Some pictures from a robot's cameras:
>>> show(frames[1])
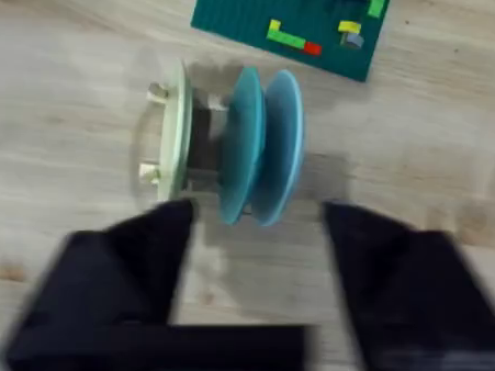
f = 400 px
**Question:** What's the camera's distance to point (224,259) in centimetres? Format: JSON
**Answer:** {"value_cm": 36.9}

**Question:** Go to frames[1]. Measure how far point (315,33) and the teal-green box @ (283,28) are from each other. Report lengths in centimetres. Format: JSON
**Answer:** {"value_cm": 2.8}

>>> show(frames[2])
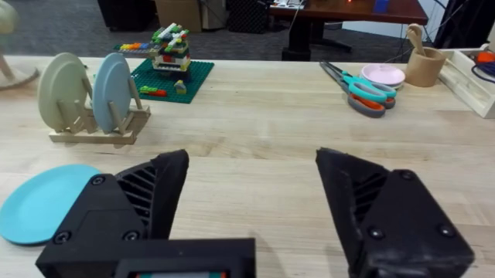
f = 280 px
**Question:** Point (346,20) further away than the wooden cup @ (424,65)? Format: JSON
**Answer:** {"value": true}

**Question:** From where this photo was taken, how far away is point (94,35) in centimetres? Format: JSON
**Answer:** {"value_cm": 298.6}

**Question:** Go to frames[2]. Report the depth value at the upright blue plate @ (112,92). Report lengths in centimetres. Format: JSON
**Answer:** {"value_cm": 39.0}

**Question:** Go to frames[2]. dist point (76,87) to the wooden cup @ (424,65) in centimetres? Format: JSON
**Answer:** {"value_cm": 59.3}

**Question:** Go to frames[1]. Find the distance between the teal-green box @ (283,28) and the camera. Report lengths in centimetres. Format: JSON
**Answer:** {"value_cm": 34.2}

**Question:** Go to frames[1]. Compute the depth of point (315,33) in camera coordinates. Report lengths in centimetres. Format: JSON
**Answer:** {"value_cm": 34.5}

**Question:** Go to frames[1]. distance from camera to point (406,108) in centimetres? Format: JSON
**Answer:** {"value_cm": 36.6}

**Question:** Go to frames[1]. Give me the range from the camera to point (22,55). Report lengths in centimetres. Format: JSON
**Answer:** {"value_cm": 33.3}

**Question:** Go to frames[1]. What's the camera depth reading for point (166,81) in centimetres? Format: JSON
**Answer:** {"value_cm": 34.5}

